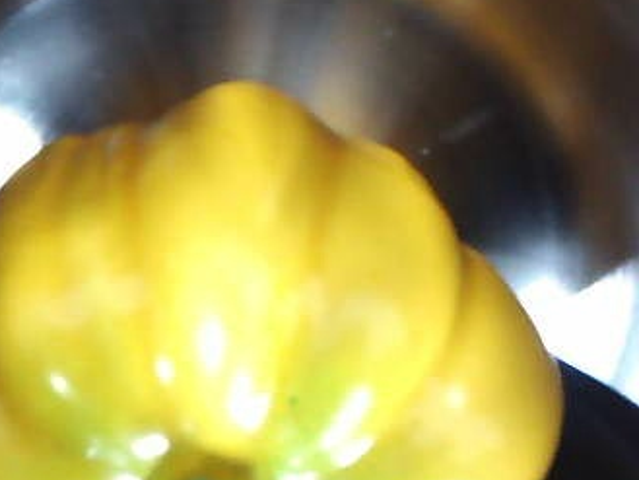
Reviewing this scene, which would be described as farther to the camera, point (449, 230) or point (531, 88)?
point (531, 88)

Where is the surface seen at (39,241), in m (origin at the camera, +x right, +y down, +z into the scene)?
(-0.030, 0.000, 0.092)

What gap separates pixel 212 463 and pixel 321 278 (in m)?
0.021

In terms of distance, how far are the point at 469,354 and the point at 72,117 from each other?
8.0 centimetres

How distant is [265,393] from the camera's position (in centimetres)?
8.9

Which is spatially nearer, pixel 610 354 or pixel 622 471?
pixel 622 471

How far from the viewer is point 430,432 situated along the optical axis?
0.093 metres

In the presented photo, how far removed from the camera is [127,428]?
0.088m

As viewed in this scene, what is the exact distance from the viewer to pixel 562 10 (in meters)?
0.144

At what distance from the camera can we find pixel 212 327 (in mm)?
88

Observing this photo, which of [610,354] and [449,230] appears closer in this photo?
[449,230]

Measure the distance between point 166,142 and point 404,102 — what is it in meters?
0.063

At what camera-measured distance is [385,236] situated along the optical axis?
0.318 ft

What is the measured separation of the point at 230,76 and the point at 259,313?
6.5 cm

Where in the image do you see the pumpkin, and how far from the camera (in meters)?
[228, 364], 0.088 meters

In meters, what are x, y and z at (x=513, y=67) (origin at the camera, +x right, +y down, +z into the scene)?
(0.032, -0.029, 0.149)

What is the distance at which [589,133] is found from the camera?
0.152 meters

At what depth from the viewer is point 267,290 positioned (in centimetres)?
9.0
